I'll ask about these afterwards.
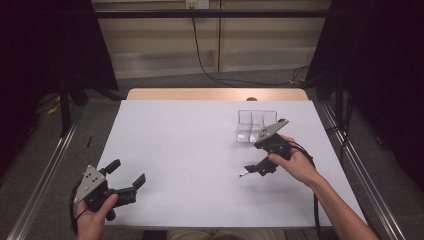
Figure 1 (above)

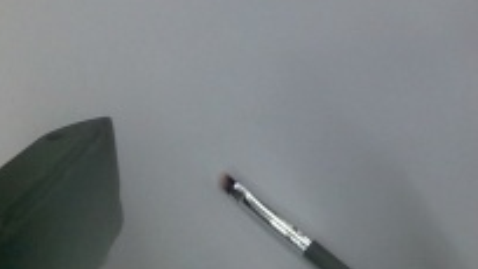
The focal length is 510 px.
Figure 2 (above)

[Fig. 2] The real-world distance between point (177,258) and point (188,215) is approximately 1.3 centimetres.
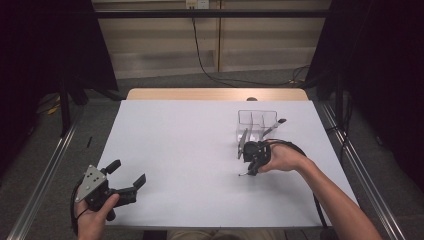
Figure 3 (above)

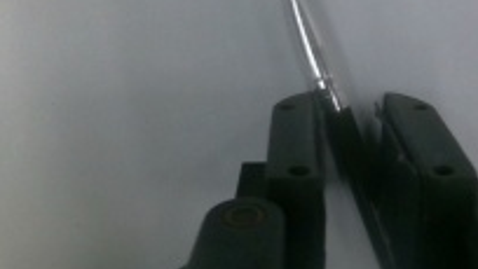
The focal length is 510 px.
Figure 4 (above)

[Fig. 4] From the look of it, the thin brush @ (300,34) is 10.4 centimetres from the camera.
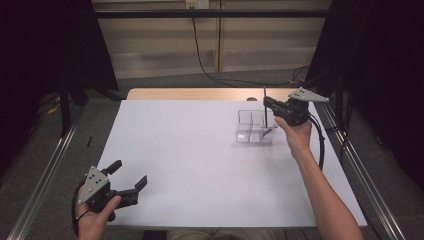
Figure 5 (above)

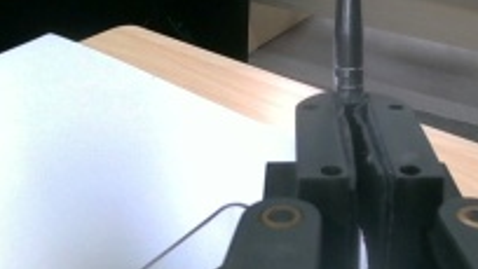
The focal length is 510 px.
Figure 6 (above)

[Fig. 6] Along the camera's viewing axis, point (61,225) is 35.0 centimetres out.
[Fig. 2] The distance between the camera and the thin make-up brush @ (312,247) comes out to 15.5 centimetres.
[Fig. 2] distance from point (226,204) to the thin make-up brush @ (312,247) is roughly 3.1 centimetres
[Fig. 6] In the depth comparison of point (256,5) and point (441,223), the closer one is point (441,223).
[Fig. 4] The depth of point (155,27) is 10.9 centimetres.
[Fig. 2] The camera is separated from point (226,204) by 16.5 centimetres.
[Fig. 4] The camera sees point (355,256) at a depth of 11.3 centimetres.
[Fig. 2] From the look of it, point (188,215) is 16.6 centimetres from the camera.
